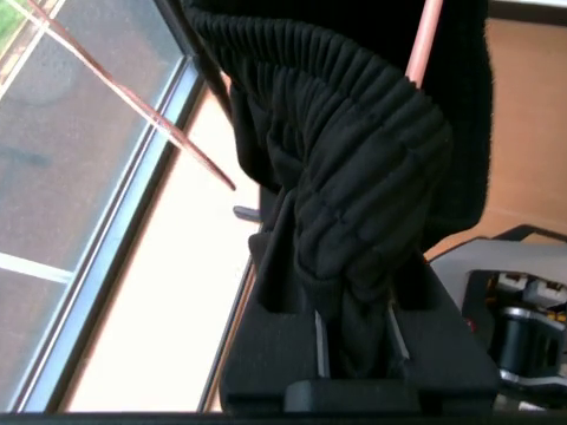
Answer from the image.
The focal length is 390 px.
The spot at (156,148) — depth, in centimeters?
It's roughly 136.1 centimeters from the lens.
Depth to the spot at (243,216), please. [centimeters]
It's about 133.8 centimeters away.
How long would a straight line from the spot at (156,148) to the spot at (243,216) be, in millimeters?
About 385 millimeters apart.
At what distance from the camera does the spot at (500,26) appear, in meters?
Close to 1.481 meters.
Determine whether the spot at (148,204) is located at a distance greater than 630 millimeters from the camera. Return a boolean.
true
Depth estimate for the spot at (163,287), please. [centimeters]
Estimated at 129.7 centimeters.
